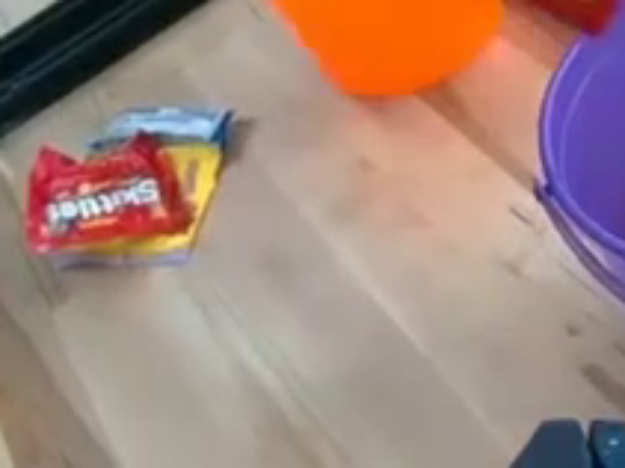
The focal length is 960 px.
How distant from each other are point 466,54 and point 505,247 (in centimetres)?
13.7

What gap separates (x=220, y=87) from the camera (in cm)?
60.2

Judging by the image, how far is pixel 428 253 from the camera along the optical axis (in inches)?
17.62

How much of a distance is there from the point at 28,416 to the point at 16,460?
0.03 m

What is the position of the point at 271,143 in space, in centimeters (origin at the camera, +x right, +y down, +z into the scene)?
(-2.0, -4.9, 54.7)

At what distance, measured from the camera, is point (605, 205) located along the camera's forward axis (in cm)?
31.4

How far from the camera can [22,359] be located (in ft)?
1.70

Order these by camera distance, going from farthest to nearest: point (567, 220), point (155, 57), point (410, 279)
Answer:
point (155, 57) → point (410, 279) → point (567, 220)

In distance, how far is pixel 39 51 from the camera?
0.69 metres

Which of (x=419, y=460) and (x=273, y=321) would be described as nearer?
(x=419, y=460)

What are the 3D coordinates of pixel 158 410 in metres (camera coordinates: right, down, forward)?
(-0.068, 0.081, 0.457)

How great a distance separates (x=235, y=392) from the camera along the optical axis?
44.4 centimetres

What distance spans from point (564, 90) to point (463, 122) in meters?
0.18

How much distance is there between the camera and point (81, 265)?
1.797 feet

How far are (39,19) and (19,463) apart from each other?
34.1 centimetres

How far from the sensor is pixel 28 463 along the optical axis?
18.56 inches

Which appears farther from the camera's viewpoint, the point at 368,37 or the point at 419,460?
the point at 368,37

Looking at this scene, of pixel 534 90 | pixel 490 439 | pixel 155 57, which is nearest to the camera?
pixel 490 439

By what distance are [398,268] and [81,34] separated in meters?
0.33

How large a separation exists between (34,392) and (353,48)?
0.23 meters

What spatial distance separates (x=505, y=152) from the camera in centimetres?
46.9

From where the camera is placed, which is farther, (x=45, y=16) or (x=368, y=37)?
(x=45, y=16)

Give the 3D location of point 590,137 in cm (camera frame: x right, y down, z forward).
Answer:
(9.3, -3.2, 31.3)
